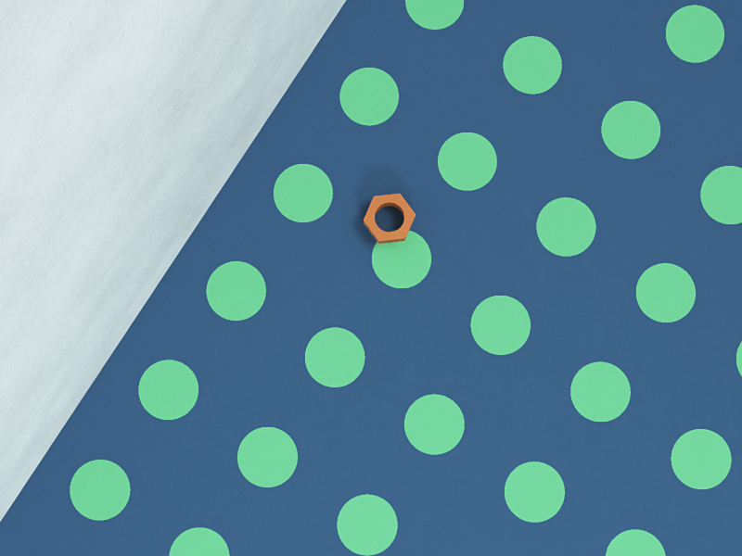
Give me the range from the camera to pixel (227,121). Tell me briefly.
Roughly 0.407 m from the viewpoint.
Give me the range from the camera to the nut located at (393,202). Tell me briefly.
Roughly 0.449 m from the viewpoint.
Give me the range from the camera to pixel (59,351). Tell me briefly.
Roughly 0.384 m from the viewpoint.
Give me the range from the camera to pixel (373,34). Tell me briefly.
Roughly 0.460 m from the viewpoint.
